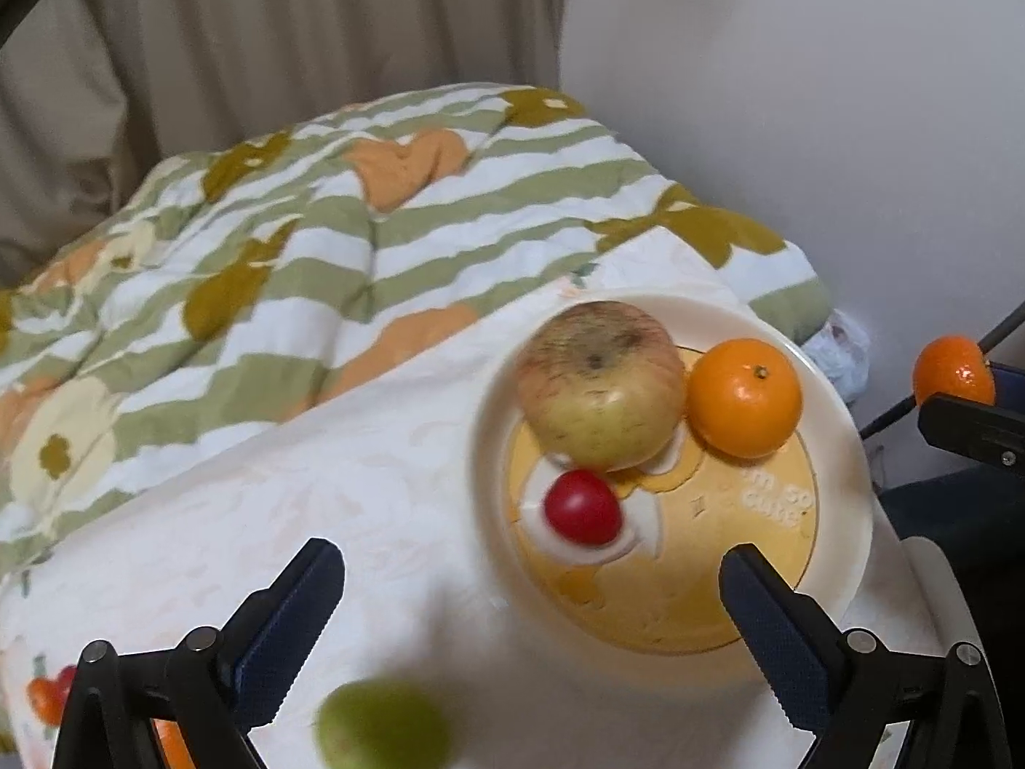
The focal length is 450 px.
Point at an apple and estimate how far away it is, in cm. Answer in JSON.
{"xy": [601, 383], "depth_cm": 16.1}
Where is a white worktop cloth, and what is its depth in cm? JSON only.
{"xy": [319, 481], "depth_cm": 20.6}
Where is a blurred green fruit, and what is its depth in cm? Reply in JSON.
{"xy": [383, 739], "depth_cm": 11.6}
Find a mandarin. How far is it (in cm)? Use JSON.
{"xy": [745, 397], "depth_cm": 17.9}
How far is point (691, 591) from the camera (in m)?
0.180
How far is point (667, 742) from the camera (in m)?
0.150
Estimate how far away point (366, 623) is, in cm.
17.4
